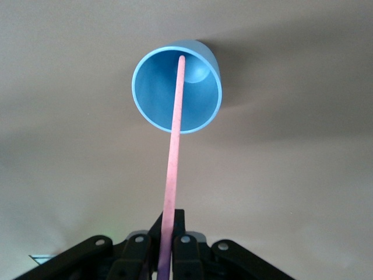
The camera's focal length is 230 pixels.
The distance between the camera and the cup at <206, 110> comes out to 21.6 centimeters.
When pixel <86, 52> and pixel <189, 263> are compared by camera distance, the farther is pixel <86, 52>.
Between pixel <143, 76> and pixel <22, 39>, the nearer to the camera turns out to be pixel <143, 76>.
